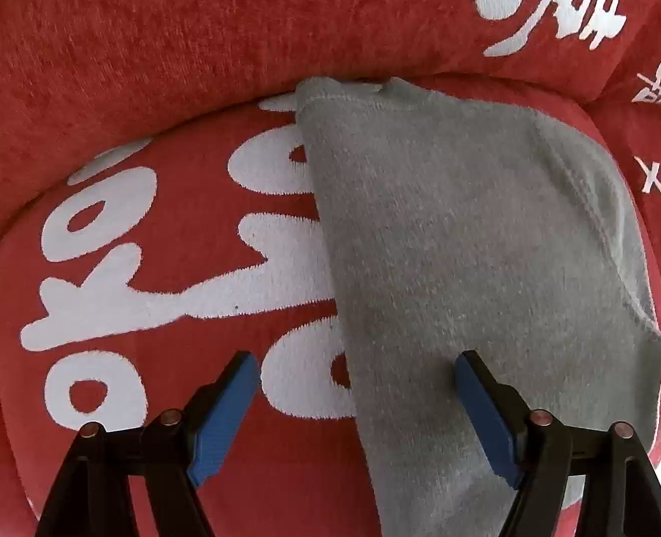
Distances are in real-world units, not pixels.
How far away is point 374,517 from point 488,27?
1.016ft

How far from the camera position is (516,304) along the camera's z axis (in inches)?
4.85

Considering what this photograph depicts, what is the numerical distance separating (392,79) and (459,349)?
0.569 ft

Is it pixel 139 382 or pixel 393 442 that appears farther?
pixel 139 382

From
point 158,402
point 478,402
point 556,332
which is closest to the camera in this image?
point 478,402

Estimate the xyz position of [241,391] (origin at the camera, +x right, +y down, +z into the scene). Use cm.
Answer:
(-3.3, 4.4, 10.2)

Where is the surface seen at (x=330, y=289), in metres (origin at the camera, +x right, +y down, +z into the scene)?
(0.000, 0.012, 0.174)

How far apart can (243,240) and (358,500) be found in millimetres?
169

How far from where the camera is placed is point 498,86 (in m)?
0.213

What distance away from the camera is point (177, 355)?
16.7 centimetres

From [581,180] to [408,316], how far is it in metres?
0.146

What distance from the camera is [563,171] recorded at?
146 mm

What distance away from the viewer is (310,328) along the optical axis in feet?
0.560

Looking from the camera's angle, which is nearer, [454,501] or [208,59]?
[454,501]

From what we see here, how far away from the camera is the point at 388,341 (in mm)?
123

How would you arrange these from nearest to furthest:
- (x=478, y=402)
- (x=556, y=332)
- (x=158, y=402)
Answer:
(x=478, y=402)
(x=556, y=332)
(x=158, y=402)

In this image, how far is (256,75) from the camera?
15.7 cm

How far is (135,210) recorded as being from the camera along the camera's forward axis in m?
0.186

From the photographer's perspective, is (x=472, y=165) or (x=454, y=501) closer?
(x=454, y=501)

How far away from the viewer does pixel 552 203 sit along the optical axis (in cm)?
14.2

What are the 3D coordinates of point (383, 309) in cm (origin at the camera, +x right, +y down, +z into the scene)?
(2.2, 1.7, 12.8)

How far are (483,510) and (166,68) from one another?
0.869ft

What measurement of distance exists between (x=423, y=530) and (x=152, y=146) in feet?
0.956
